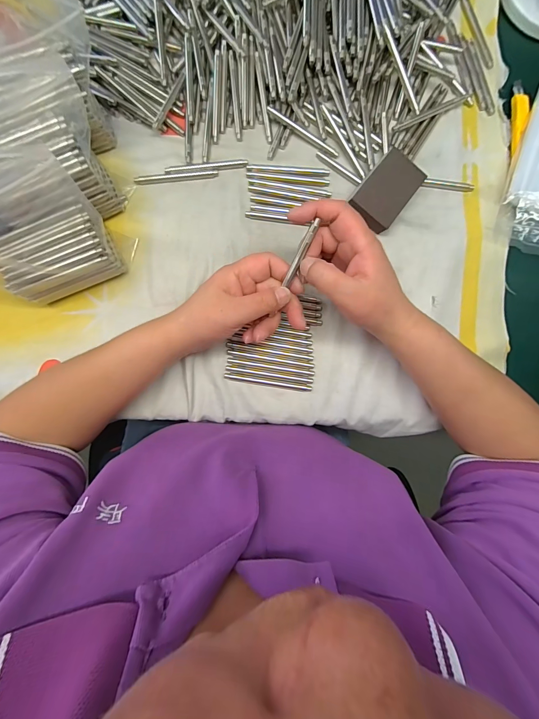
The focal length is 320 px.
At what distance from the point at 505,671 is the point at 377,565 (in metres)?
0.07

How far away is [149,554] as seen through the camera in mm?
221

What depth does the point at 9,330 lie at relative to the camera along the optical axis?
1.124ft

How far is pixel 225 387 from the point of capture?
34.3 cm

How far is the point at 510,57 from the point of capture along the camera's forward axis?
35.5 cm

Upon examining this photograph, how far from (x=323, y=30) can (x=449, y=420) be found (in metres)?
0.43

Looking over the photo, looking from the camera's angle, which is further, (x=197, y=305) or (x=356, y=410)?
(x=356, y=410)

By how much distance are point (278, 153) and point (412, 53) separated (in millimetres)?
183

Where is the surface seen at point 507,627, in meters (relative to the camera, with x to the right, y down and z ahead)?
(0.133, 0.148, 0.192)

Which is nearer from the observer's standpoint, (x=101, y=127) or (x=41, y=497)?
(x=41, y=497)

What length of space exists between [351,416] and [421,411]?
0.08 meters

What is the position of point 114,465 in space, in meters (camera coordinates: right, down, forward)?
(-0.129, 0.086, 0.272)

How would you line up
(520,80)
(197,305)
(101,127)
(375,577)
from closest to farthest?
(375,577) < (197,305) < (101,127) < (520,80)

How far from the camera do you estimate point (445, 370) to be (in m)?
0.28

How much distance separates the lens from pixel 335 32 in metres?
0.33

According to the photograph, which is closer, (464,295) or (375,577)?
(375,577)

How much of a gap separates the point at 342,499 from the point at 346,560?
0.04 metres

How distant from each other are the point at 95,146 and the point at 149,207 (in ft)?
0.26

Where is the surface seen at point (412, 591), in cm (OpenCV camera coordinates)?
(8.8, 14.2, 21.1)

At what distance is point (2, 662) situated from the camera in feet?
0.52

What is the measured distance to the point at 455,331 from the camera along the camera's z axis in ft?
1.16

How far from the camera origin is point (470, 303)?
35.3cm

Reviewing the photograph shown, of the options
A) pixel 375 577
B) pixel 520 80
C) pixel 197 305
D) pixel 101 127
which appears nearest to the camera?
pixel 375 577
